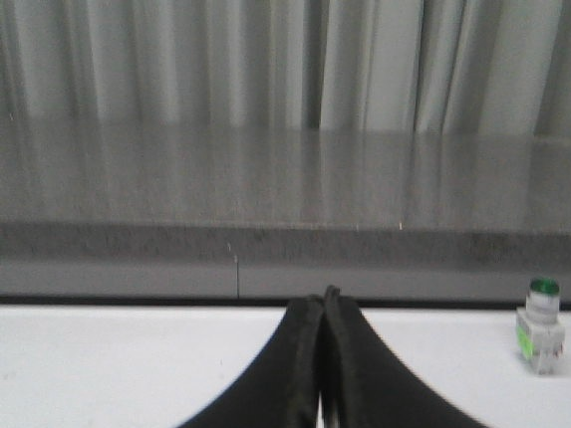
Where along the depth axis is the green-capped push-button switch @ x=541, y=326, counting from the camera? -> 43.6 cm.
